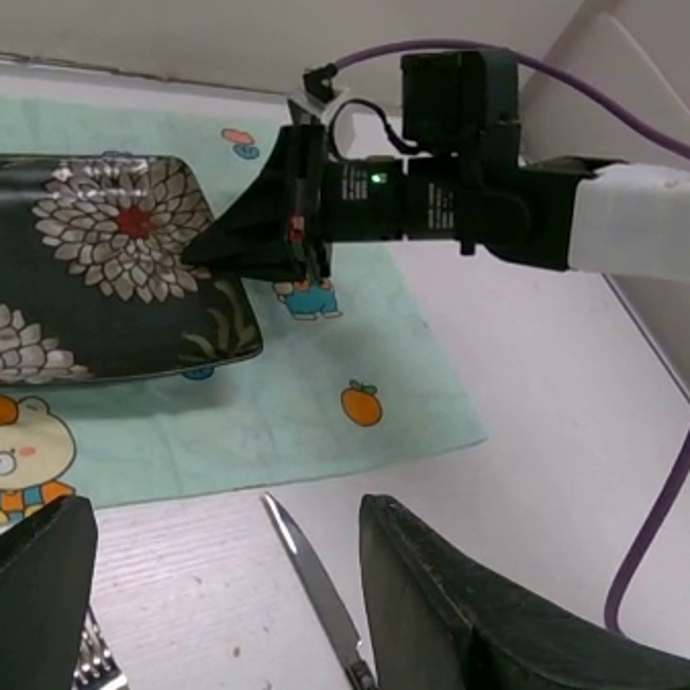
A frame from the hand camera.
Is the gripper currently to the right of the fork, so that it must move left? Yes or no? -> Yes
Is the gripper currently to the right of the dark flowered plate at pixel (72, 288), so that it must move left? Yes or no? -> Yes
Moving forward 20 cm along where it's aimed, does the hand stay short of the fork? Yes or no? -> No
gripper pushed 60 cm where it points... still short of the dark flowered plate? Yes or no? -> No
